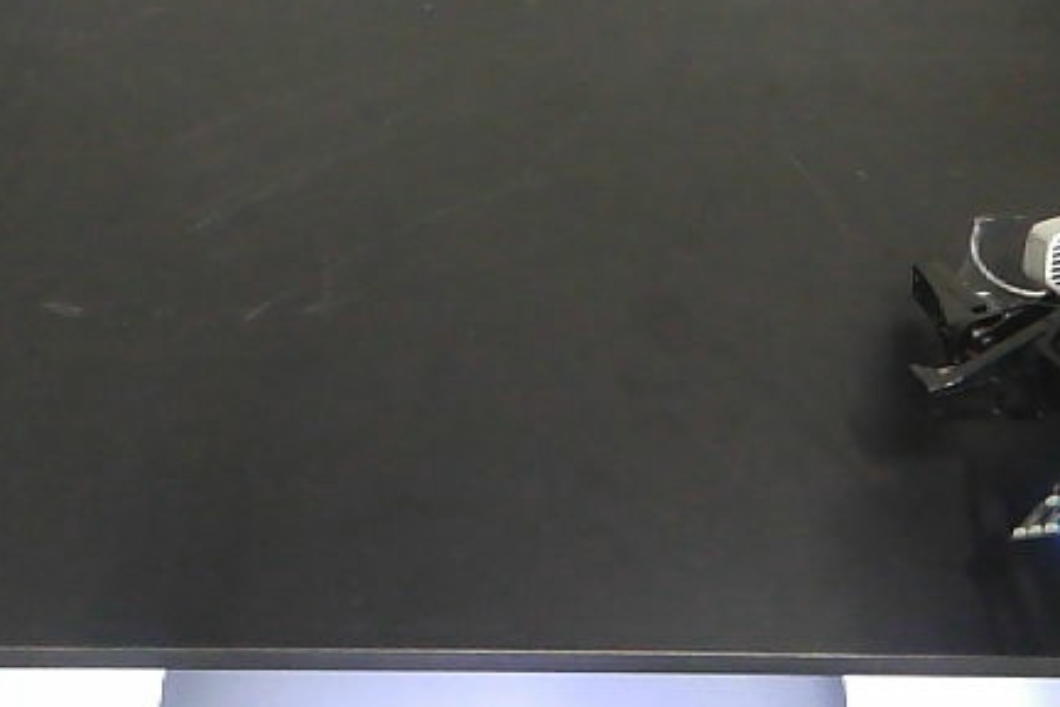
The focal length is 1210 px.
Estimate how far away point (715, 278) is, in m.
0.637
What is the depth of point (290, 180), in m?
0.682
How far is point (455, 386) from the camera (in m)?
0.598
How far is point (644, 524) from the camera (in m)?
0.549
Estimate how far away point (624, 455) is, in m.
0.572
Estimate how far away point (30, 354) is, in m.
0.607
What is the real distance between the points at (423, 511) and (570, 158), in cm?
23.4
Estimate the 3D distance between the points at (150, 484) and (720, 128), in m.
0.367
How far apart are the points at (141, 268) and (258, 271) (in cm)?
6.2
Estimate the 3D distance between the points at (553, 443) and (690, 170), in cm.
18.7
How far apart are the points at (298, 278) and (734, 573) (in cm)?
26.7
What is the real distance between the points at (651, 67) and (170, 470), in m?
0.363
